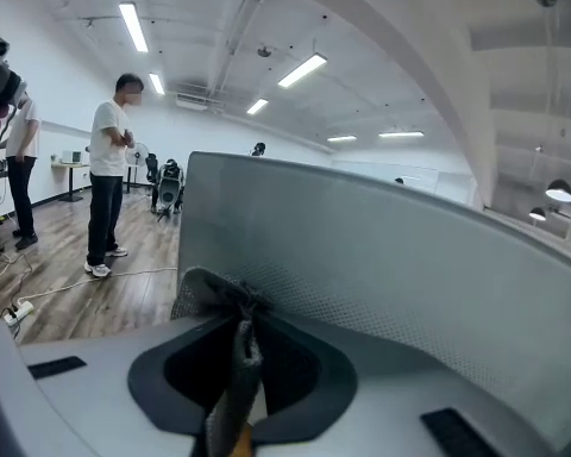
i need the depth for the surface at (327, 110)
Give it in centimeters.
approx. 465.2 cm
how far away is the surface at (368, 76) from the surface at (284, 354)
Give it in centimeters.
approx. 457.1 cm
What's the as-the-crow-flies distance from the surface at (111, 131) to the surface at (364, 329) (centimeters)?
approx. 177.4 cm
Please report the distance between the lens and the surface at (111, 131). Give it in centimeters.
approx. 88.1 cm
is the surface at (284, 354) further away than 20 cm from cam
Reply YES or NO.
NO
Work out whether the surface at (364, 329) or the surface at (368, 76) is the more distant one.
the surface at (368, 76)
Who is nearer to the camera, the surface at (96, 123) or the surface at (232, 269)?
the surface at (232, 269)
